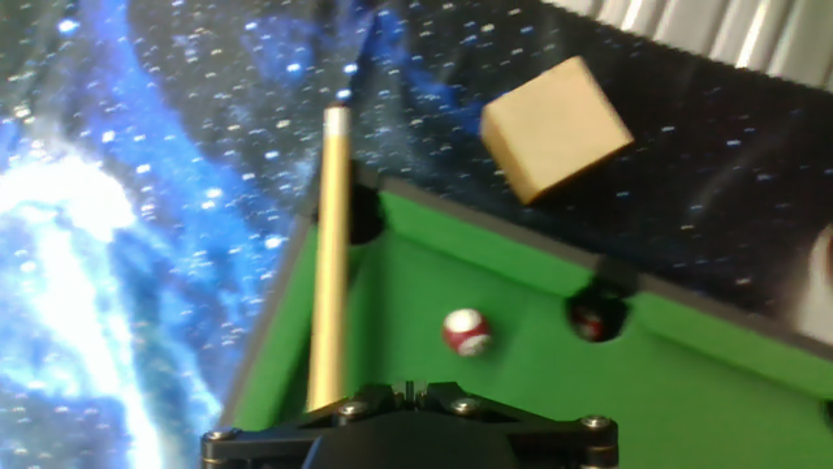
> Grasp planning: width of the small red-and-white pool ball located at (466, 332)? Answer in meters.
I'd put it at 0.026 m.
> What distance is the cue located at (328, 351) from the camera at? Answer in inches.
I'd estimate 11.6 in.
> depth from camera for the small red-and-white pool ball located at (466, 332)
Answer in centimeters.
30.1 cm from the camera.
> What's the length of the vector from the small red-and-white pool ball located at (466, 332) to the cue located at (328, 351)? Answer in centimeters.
They're about 7.0 cm apart.
